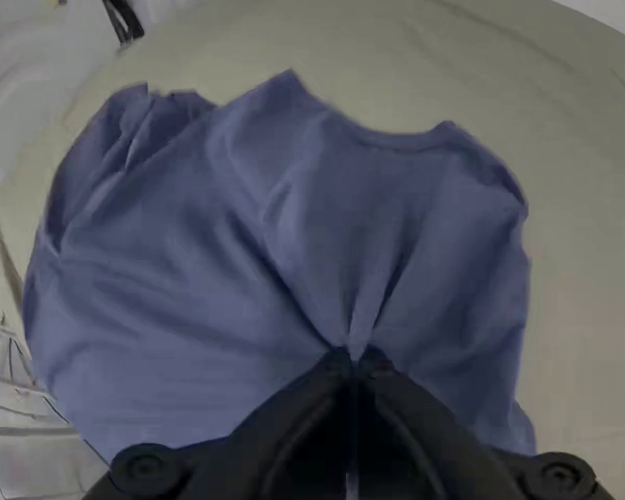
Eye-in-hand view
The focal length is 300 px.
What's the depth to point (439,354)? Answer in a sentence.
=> The camera is 13.6 centimeters from point (439,354).
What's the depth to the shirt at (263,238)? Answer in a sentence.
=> The camera is 17.5 centimeters from the shirt at (263,238).
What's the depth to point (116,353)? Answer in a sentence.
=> The camera is 16.4 centimeters from point (116,353).
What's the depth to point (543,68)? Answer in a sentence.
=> The camera is 23.2 centimeters from point (543,68).
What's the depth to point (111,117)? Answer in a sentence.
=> The camera is 25.0 centimeters from point (111,117).
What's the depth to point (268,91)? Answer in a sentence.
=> The camera is 22.8 centimeters from point (268,91).
